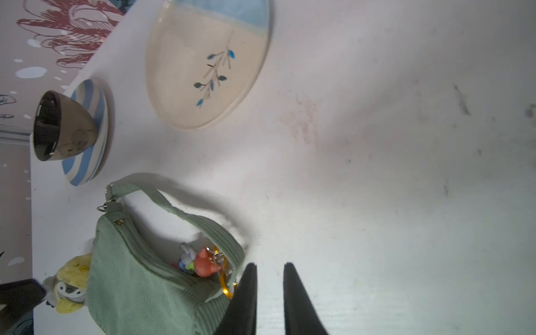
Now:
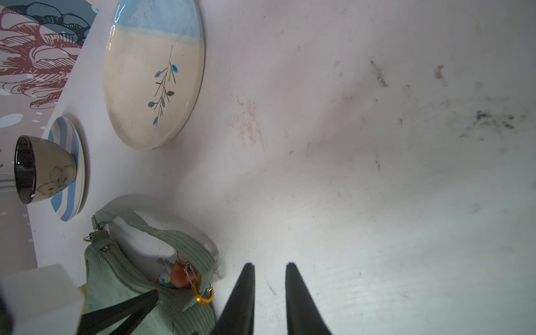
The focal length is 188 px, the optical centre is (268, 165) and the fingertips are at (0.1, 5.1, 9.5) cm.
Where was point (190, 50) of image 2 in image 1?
[252, 39]
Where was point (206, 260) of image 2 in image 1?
[238, 253]
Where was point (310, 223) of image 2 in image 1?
[358, 235]
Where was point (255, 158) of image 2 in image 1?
[306, 159]
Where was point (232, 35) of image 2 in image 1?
[301, 33]
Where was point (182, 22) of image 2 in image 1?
[248, 10]
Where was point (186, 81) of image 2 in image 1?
[243, 70]
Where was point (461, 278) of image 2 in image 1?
out of view
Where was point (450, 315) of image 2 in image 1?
out of view
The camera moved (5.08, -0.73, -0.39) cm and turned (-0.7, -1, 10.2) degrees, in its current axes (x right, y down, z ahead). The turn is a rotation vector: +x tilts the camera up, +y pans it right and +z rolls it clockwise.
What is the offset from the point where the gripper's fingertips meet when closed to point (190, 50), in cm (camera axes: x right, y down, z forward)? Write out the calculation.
Match in image 1: (252, 39)
Lens distortion: small
Without the rotation = (252, 39) rotated by (0.7, 1, -10.2) degrees = (233, 41)
Disparity in x = 233 - 190 = 43 px
Pixels from centre = 233 - 268 = -35 px
Depth = (focal length * move right - pixels from centre * move ahead) / disparity = (188 * 5.08 - (-35) * (-0.39)) / 43 = (955.04 - 13.65) / 43 = 941.39 / 43 = 21.9 cm
Right of the camera: about -9.2 cm
Down from the camera: about -12.5 cm
Offset = (right, down, depth) - fingertips = (-9.2, -12.5, 21.9) - (0.1, 5.1, 9.5) = (-9.3, -17.6, 12.4) cm
Is that point where the fingertips would close? no
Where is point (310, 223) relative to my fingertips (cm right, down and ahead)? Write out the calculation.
Match in image 1: (358, 235)
Lens distortion: small
Without the rotation = (358, 235) rotated by (0.7, 1, -10.2) degrees = (373, 216)
Disparity in x = 373 - 310 = 63 px
Pixels from centre = 373 - 268 = 105 px
Depth = (focal length * move right - pixels from centre * move ahead) / disparity = (188 * 5.08 - 105 * (-0.39)) / 63 = (955.04 - (-40.95)) / 63 = 995.99 / 63 = 15.8 cm
Right of the camera: about 3.5 cm
Down from the camera: about 4.5 cm
Offset = (right, down, depth) - fingertips = (3.5, 4.5, 15.8) - (0.1, 5.1, 9.5) = (3.4, -0.6, 6.3) cm
Is that point where the fingertips would close? no
